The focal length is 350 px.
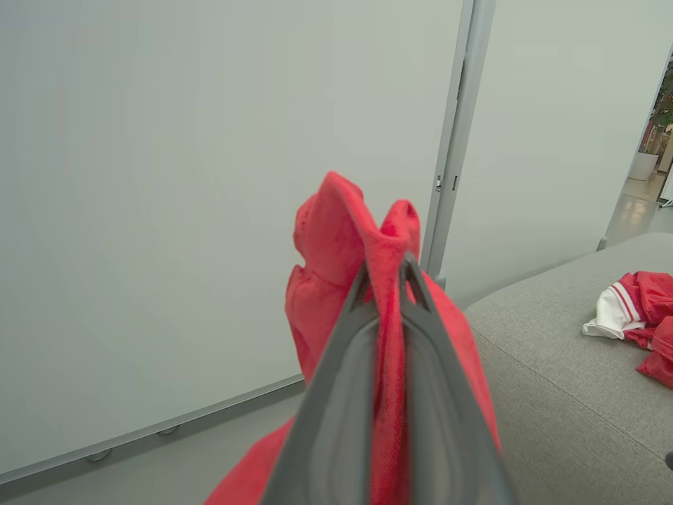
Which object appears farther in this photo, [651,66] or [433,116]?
[651,66]

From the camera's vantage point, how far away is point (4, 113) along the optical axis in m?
0.376

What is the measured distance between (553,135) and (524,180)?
14.8 centimetres

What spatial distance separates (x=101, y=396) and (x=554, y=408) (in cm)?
64.6

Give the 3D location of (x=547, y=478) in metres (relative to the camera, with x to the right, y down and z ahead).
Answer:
(0.256, 0.278, 0.387)

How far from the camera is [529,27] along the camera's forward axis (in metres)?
0.661

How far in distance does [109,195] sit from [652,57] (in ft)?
4.916

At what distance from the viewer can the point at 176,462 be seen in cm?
63.6

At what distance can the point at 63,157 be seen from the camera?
41.8 centimetres

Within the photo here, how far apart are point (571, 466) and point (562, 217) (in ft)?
2.956

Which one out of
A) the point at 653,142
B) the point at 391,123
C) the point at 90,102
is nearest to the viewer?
the point at 90,102

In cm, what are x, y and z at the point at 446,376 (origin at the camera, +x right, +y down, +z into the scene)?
(2.2, 2.4, 6.6)

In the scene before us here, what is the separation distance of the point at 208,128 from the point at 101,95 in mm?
119

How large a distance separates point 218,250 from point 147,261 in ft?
0.310

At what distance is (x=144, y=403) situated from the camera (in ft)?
1.963

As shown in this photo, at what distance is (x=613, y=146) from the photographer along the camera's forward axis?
1023mm

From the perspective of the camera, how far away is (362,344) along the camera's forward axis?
75mm

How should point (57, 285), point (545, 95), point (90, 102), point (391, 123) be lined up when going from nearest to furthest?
point (90, 102), point (57, 285), point (391, 123), point (545, 95)

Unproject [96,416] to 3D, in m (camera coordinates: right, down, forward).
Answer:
(-0.370, 0.255, 0.567)

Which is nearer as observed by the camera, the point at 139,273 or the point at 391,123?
the point at 139,273

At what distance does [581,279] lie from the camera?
596 millimetres

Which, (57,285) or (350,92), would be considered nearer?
(57,285)

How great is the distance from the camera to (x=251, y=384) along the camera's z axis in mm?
692
